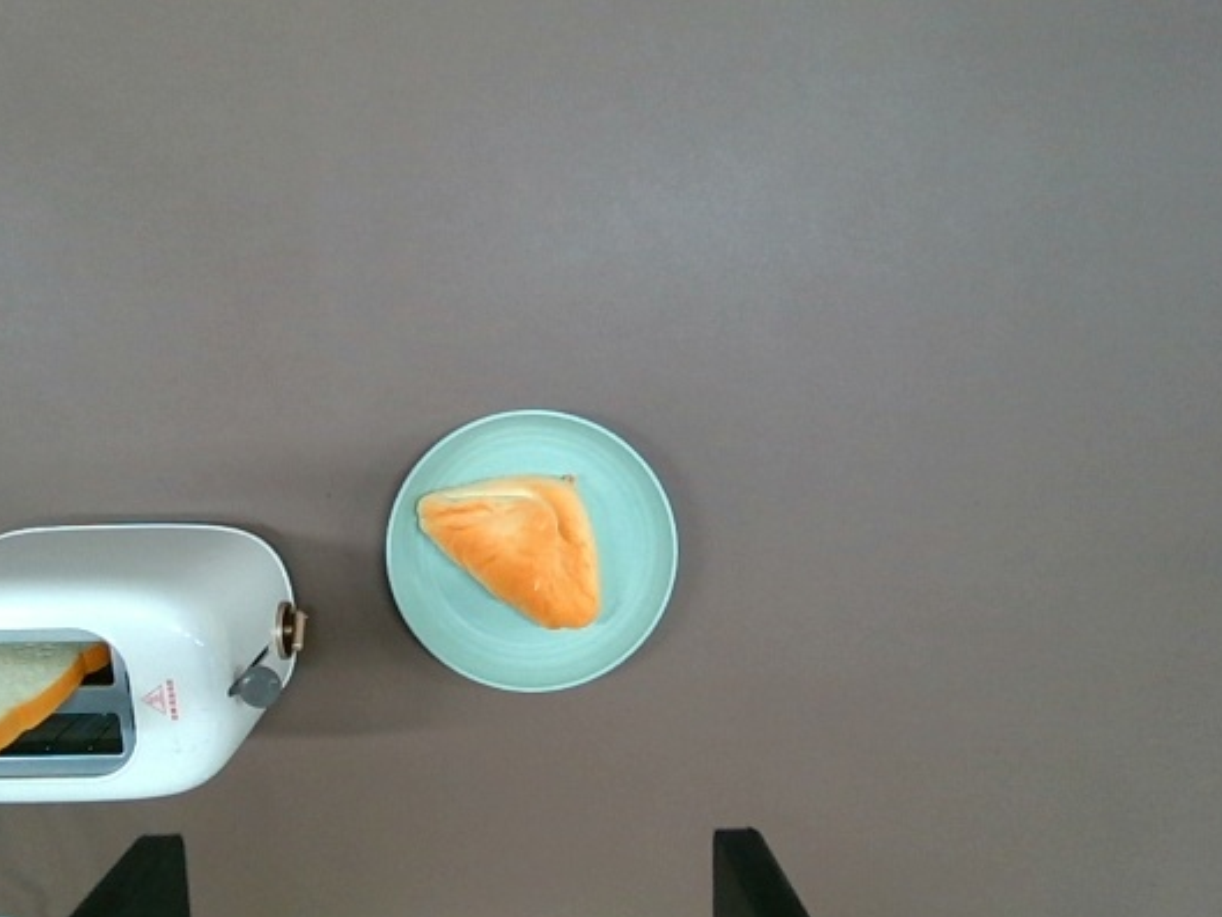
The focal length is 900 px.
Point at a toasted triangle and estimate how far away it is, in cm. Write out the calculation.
Position in the image: (517, 533)
Edges: (454, 562), (595, 546)
Span in pixels = √((595 - 454)² + (562 - 546)²) = 142 px
Real span ≈ 9.5 cm
Distance from the camera = focal length · real span / span in pixels = 900 · 9.5 / 142 = 60.2 cm
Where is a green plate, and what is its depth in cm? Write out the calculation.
Position in the image: (461, 621)
Edges: (387, 551), (676, 551)
Span in pixels = 676 - 387 = 289 px
Real span ≈ 19.9 cm
Distance from the camera = focal length · real span / span in pixels = 900 · 19.9 / 289 = 62.0 cm
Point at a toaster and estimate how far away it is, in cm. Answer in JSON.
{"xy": [188, 603], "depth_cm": 49.7}
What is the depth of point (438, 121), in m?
0.576
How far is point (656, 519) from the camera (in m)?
0.613
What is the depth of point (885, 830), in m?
0.677
